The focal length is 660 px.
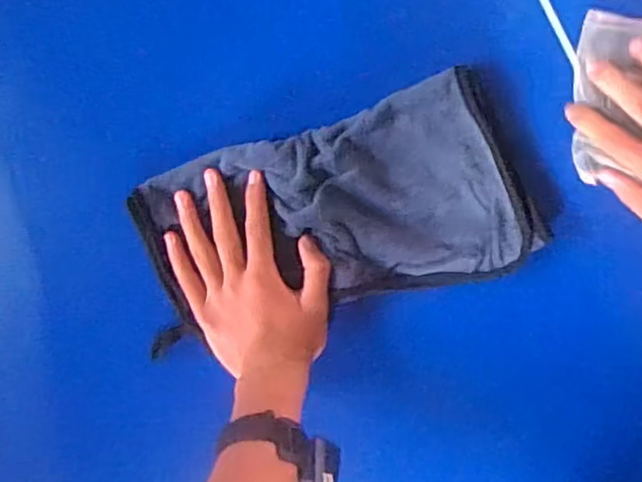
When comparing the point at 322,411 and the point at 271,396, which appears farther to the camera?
the point at 322,411

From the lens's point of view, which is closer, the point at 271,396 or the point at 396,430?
the point at 271,396

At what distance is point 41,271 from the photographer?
2.152ft

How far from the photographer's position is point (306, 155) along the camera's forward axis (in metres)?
0.529

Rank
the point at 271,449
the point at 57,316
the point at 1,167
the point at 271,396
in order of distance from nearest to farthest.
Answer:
the point at 271,449 → the point at 271,396 → the point at 1,167 → the point at 57,316

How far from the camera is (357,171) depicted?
1.747 feet

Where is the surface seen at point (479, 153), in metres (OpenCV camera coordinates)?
(0.127, -0.071, 0.526)

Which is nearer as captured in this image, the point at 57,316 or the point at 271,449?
the point at 271,449

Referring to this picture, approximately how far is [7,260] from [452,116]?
44.1cm

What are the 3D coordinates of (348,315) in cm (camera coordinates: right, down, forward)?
(2.3, 6.4, 57.4)

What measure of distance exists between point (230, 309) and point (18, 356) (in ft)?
0.906

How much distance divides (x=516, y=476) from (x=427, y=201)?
0.905 ft

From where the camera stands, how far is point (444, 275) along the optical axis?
552mm

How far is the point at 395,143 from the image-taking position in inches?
20.76

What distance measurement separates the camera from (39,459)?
718 mm

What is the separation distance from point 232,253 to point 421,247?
159mm

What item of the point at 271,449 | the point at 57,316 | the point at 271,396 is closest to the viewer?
the point at 271,449

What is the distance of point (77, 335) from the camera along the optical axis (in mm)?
696

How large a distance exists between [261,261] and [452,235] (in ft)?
0.519

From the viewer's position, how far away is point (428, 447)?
0.616 metres

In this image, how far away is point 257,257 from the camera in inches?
21.41

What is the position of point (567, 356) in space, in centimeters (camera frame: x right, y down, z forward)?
(21.6, 10.0, 59.0)

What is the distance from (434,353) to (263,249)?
0.182m
